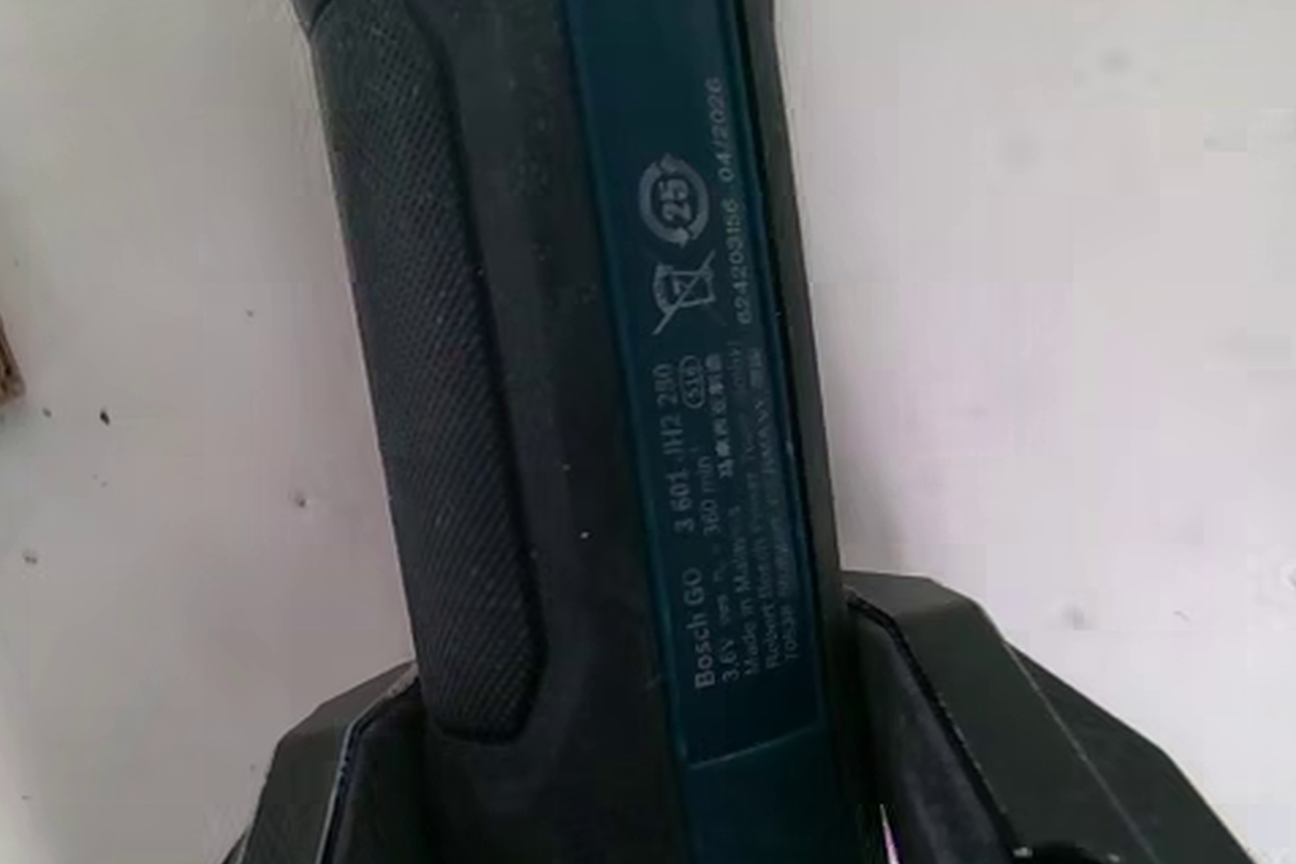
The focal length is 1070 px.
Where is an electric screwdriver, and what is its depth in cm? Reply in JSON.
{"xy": [555, 118], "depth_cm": 6.9}
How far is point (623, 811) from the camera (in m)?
0.076
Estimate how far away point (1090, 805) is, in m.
0.062
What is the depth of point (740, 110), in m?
0.072
